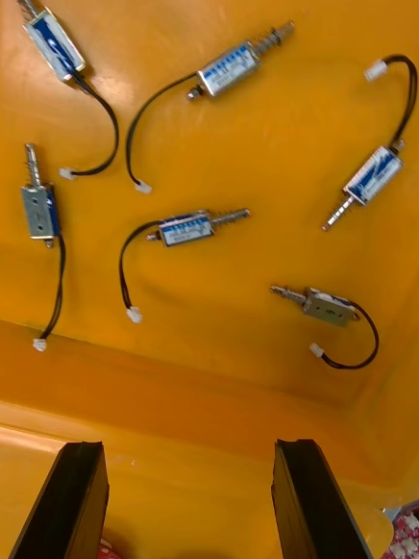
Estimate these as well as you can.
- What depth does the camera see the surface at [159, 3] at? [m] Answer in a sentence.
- The camera is separated from the surface at [159, 3] by 0.186 m.
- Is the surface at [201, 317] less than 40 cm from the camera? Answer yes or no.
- Yes
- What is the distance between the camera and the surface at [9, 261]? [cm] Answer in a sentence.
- The range from the camera to the surface at [9, 261] is 23.0 cm.
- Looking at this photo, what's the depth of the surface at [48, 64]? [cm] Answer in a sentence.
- The estimated depth of the surface at [48, 64] from the camera is 19.3 cm.
